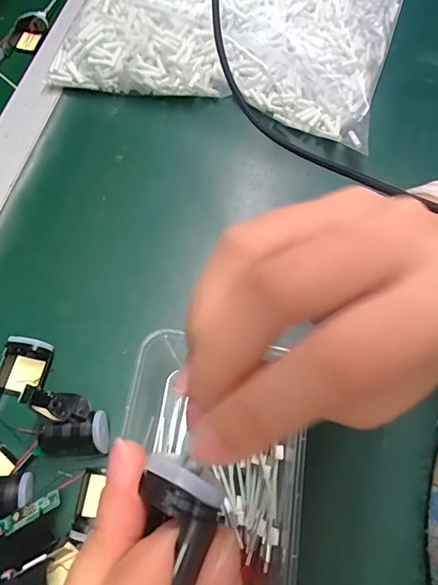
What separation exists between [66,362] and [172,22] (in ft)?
1.12

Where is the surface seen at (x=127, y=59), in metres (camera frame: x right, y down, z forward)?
(-0.092, -0.232, 0.413)

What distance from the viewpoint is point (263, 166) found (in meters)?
0.41

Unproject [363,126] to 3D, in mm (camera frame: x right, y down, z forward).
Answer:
(129, -149, 382)

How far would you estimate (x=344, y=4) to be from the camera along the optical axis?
1.391ft

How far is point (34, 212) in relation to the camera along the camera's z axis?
381mm

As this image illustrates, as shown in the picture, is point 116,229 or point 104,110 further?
point 104,110

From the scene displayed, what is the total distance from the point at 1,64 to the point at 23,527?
450mm

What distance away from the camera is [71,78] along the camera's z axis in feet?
1.37

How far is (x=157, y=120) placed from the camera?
0.43 meters

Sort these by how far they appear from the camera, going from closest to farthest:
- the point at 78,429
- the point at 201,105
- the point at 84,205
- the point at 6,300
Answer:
the point at 78,429
the point at 6,300
the point at 84,205
the point at 201,105

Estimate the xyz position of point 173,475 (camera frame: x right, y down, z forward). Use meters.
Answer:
(-0.011, 0.043, 0.107)

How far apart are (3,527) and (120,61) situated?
0.40 meters

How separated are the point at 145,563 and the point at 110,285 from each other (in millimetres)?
286

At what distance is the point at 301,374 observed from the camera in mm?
96

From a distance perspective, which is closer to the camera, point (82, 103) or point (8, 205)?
point (8, 205)

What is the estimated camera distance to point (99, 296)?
1.188ft

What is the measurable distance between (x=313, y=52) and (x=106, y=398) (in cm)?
37.1

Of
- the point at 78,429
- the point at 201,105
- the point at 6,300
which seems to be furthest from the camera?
the point at 201,105

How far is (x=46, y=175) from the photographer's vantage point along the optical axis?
397 millimetres

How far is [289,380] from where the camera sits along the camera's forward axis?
0.318 feet

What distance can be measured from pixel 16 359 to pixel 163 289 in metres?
0.13

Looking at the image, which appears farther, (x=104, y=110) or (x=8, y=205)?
(x=104, y=110)
